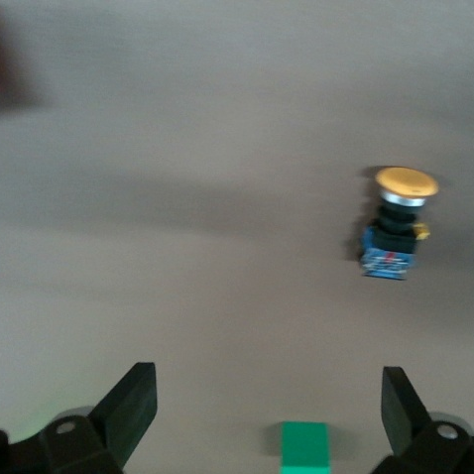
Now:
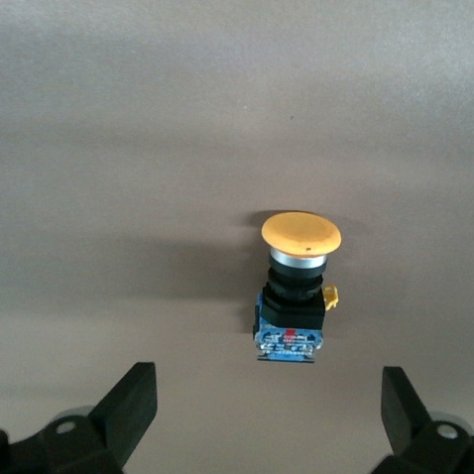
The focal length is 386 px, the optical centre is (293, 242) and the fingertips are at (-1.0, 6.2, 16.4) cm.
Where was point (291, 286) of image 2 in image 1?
[395, 219]
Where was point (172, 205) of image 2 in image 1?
[311, 159]
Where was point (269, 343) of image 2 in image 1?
[373, 262]
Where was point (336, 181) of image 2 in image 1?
[433, 146]
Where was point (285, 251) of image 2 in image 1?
[396, 192]
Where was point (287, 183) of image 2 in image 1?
[396, 146]
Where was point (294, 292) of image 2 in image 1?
[396, 223]
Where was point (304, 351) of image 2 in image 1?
[399, 270]
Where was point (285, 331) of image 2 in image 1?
[386, 254]
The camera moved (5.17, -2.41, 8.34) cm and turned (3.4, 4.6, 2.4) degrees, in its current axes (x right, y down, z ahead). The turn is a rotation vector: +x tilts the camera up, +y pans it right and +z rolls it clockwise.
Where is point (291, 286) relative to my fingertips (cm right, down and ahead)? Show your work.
Same point in image 1: (395, 219)
Lens distortion: small
Corrected for the turn = (395, 219) rotated by (-3.4, -4.6, -2.4) degrees = (362, 239)
Disparity in x = 362 - 291 = 71 px
Pixels from centre = 362 - 293 = 69 px
Depth = (focal length × move right - pixels from centre × move ahead) / disparity = (386 × 5.17 - 69 × 8.34) / 71 = (1995.62 - 575.46) / 71 = 1420.16 / 71 = 20.0 cm
Right of the camera = (x - centre x) × depth / focal length = (291 - 293) × 20.0 / 386 = -0.1 cm
Down from the camera = (y - centre y) × depth / focal length = (286 - 242) × 20.0 / 386 = 2.3 cm
Offset = (right, down, depth) - fingertips = (-0.1, 2.3, 20.0) - (-1.0, 6.2, 16.4) = (0.9, -3.9, 3.6) cm
Would closing now pinch that exact spot? no
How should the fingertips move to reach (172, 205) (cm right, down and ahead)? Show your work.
Same point in image 1: (311, 159)
Lens distortion: small
Corrected for the turn = (311, 159) rotated by (-3.4, -4.6, -2.4) degrees = (277, 183)
Disparity in x = 277 - 172 = 105 px
Pixels from centre = 277 - 293 = -16 px
Depth = (focal length × move right - pixels from centre × move ahead) / disparity = (386 × 5.17 - (-16) × 8.34) / 105 = (1995.62 - (-133.44)) / 105 = 2129.06 / 105 = 20.3 cm
Right of the camera = (x - centre x) × depth / focal length = (172 - 293) × 20.3 / 386 = -6.4 cm
Down from the camera = (y - centre y) × depth / focal length = (205 - 242) × 20.3 / 386 = -1.9 cm
Offset = (right, down, depth) - fingertips = (-6.4, -1.9, 20.3) - (-1.0, 6.2, 16.4) = (-5.4, -8.1, 3.9) cm
Would closing now pinch that exact spot? no
